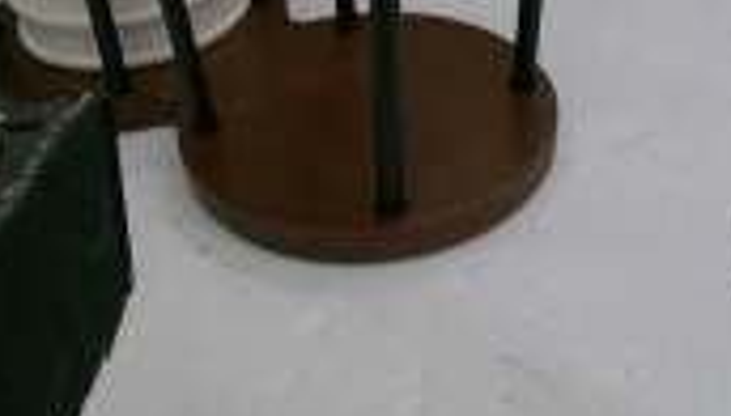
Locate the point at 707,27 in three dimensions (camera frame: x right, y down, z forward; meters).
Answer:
(0.112, -0.059, 0.302)

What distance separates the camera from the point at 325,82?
27.2 centimetres

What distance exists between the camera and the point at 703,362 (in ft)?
0.658

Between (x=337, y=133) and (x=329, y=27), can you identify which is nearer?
(x=337, y=133)

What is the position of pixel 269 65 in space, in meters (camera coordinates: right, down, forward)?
(-0.029, -0.043, 0.281)

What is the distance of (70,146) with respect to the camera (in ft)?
0.317

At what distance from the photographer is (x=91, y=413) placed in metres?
0.202

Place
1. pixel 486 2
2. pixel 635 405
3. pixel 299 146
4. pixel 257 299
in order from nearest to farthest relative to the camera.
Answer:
pixel 635 405 → pixel 257 299 → pixel 299 146 → pixel 486 2

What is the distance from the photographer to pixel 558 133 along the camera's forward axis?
0.868 feet

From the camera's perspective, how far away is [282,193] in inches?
9.31

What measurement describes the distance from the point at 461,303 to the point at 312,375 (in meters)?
0.040

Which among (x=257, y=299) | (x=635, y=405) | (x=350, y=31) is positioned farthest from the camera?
(x=350, y=31)

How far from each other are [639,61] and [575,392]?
0.436ft

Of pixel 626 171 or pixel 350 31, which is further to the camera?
pixel 350 31

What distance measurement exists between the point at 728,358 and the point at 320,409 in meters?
0.090

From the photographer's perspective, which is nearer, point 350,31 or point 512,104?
point 512,104

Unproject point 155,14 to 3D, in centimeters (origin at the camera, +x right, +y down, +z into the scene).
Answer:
(-6.3, -5.8, 27.7)

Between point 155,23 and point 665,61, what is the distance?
6.23 inches

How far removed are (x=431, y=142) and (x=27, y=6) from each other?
132mm

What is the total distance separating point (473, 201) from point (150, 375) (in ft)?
0.285

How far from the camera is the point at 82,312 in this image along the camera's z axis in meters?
0.099

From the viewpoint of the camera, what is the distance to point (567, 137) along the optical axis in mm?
263

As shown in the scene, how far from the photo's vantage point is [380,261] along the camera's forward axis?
0.229m
